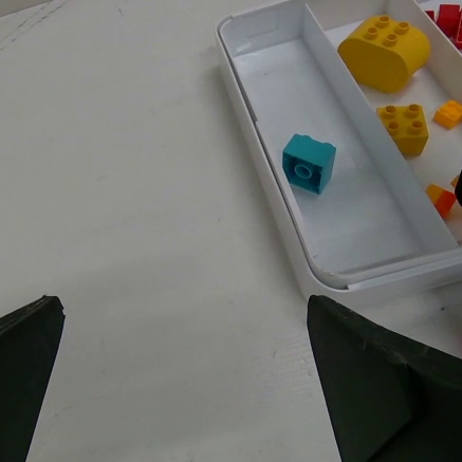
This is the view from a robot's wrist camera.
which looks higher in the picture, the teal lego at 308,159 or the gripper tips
In the picture, the teal lego at 308,159 appears higher than the gripper tips.
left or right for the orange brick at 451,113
Going by the photo, right.
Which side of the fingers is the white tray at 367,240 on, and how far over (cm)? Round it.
Looks like 12 centimeters right.
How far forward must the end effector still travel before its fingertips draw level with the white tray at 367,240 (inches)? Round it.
The white tray at 367,240: 4 inches.
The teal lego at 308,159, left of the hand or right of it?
Right, judging by the image.
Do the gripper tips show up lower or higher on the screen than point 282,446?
In the image, the gripper tips appear higher than point 282,446.
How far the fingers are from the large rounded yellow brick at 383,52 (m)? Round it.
I estimate 0.28 meters.
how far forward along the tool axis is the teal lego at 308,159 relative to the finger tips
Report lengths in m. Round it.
Still 0.15 meters.
